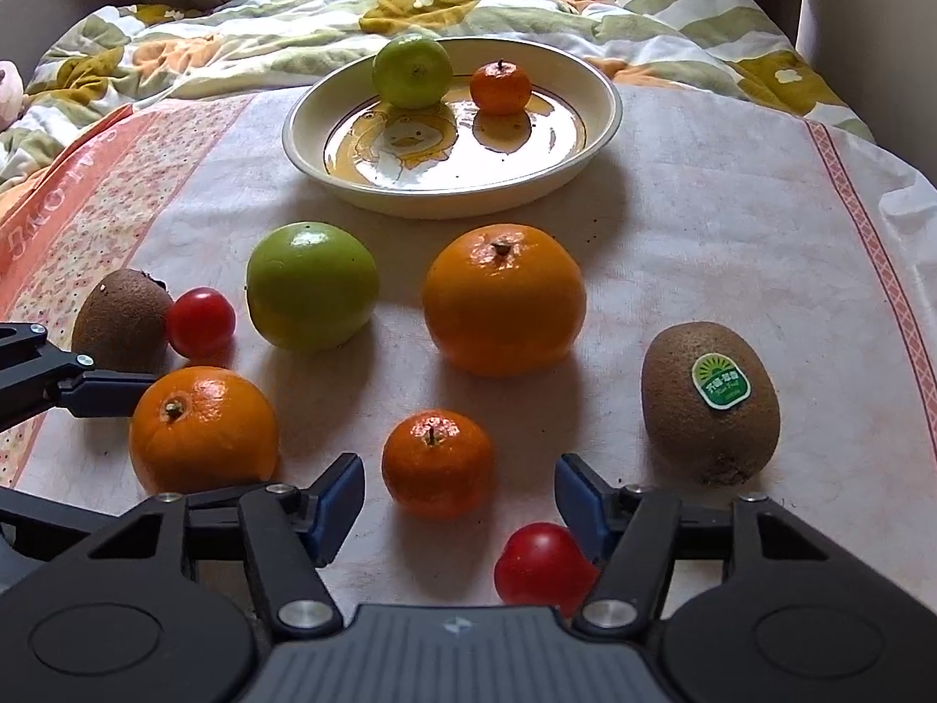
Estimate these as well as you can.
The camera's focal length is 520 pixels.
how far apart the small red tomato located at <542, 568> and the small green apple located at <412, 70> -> Approximately 29.1 cm.
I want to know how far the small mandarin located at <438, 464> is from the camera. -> Estimated at 15.8 cm.
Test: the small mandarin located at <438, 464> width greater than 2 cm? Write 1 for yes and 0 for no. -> 1
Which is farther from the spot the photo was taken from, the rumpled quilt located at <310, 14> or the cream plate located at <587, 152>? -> I'd go with the rumpled quilt.
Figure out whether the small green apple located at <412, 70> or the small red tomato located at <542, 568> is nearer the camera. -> It looks like the small red tomato is nearer.
